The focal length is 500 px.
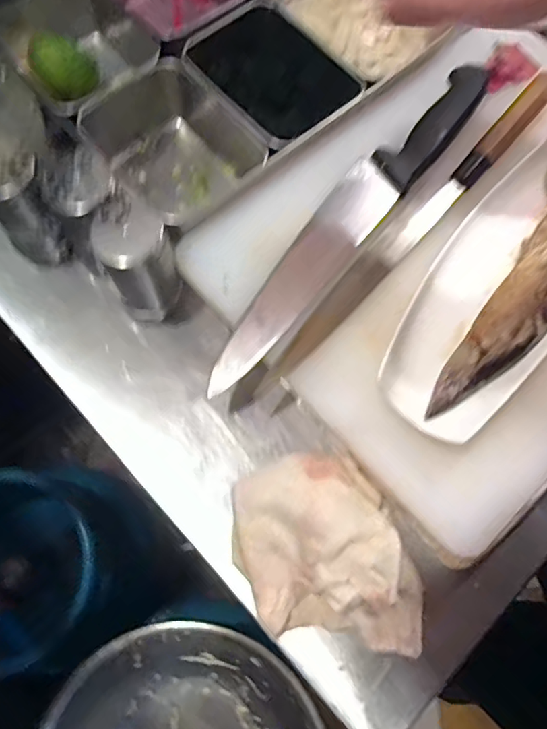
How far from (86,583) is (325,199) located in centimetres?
51.1

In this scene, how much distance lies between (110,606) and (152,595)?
0.194 feet

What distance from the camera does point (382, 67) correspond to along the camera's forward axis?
435 mm

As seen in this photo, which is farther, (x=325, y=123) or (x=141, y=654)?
(x=141, y=654)

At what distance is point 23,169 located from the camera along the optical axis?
0.347 m

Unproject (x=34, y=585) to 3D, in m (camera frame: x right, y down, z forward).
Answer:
(-0.302, 0.278, 0.633)

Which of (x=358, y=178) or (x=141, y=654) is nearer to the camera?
(x=358, y=178)

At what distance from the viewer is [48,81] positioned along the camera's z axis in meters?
0.426

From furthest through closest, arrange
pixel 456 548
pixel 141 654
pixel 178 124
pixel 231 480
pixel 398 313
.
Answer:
pixel 141 654
pixel 178 124
pixel 231 480
pixel 398 313
pixel 456 548

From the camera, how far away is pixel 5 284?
413mm

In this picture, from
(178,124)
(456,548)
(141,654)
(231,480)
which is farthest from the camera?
(141,654)

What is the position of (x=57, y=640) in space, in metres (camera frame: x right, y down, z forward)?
(-0.270, 0.345, 0.627)

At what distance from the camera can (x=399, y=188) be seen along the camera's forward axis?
386 millimetres

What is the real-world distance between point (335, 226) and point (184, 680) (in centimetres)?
50.7

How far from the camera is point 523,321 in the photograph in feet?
1.099

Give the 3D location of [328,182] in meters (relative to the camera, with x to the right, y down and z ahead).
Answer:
(0.043, -0.144, 0.397)

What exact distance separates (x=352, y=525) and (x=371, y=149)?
0.284 m

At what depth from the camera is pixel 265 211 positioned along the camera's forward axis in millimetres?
394

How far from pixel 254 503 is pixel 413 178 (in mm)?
274

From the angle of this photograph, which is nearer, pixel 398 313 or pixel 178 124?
pixel 398 313

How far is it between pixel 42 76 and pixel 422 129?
1.052ft

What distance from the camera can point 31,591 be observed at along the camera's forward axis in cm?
63.2

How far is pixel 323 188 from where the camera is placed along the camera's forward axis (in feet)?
1.299
